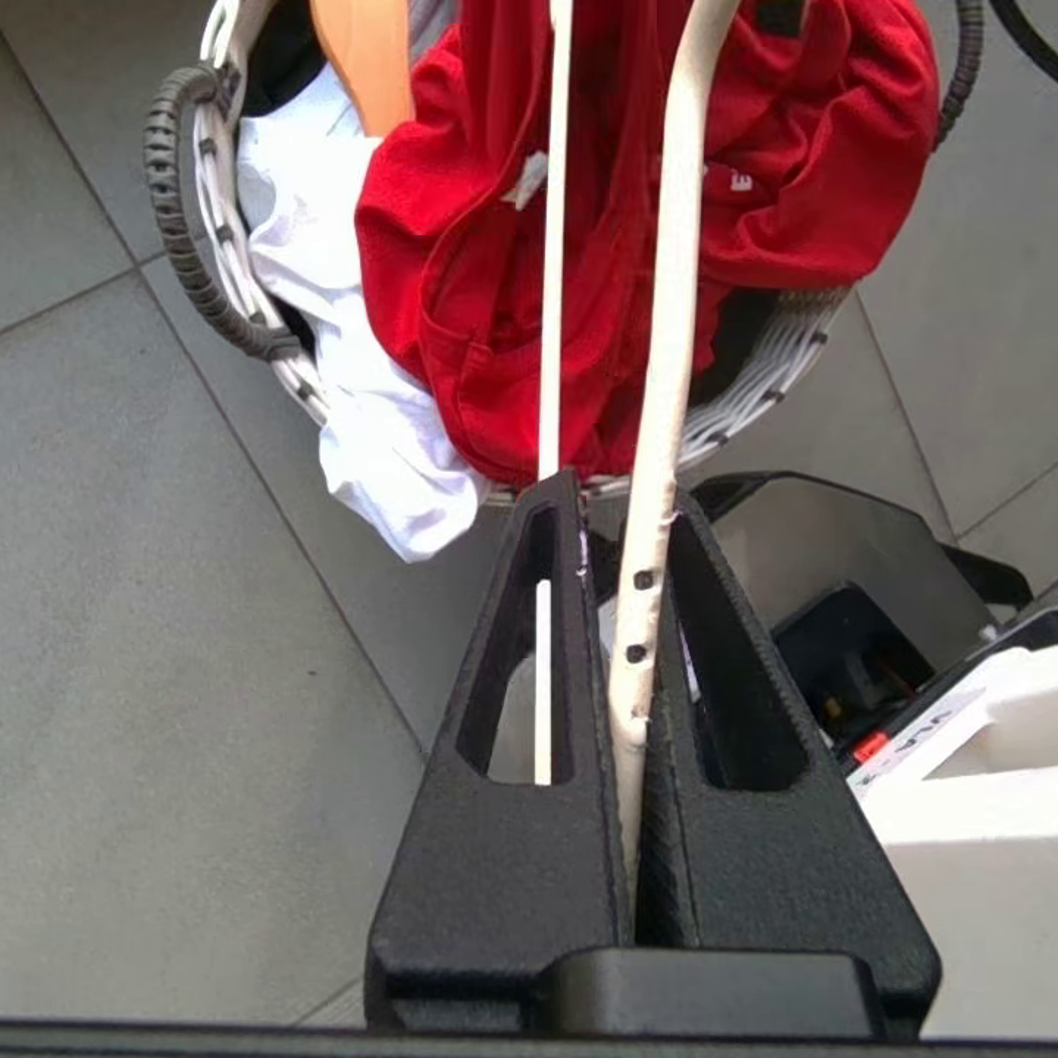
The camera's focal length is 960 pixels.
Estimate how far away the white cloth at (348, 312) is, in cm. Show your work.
Actual span ≈ 23.7 cm
Opposite edges: (283, 106), (427, 557)
Span in the image = sqrt((427 - 283)^2 + (557 - 106)^2) = 473 px
Distance from the camera = focal length * actual span / span in the image = 960 * 23.7 / 473 = 48.1 cm
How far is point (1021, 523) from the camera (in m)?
1.085
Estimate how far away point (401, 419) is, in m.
0.464
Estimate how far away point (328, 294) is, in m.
0.476
